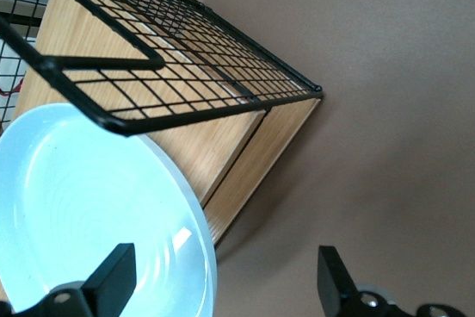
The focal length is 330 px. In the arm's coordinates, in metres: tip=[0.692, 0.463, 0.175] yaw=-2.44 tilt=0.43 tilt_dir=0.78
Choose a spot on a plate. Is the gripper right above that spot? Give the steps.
Plate: pixel (76, 189)
Spot straight below the gripper: (314, 170)
Offset right in the image ≈ -0.116 m
Offset up in the image ≈ 0.018 m (measured parallel to the ground, though from here the point appears below the landing spot)
Image right, in the arm's axes = (cos(yaw), sin(yaw)) = (cos(-2.44), sin(-2.44)) = (-0.764, -0.645)
Image up, in the arm's axes = (-sin(yaw), cos(yaw)) = (0.645, -0.764)
Move = offset right × image right + offset up × image up = -0.116 × (-0.764, -0.645) + 0.018 × (0.645, -0.764) = (0.100, 0.061) m
Target = tip + move = (0.692, 0.463) + (0.100, 0.061) = (0.792, 0.524) m
Distance to move = √(0.100² + 0.061²) = 0.117 m
Lined up (within 0.02 m)? 0.117 ≥ 0.02, so no
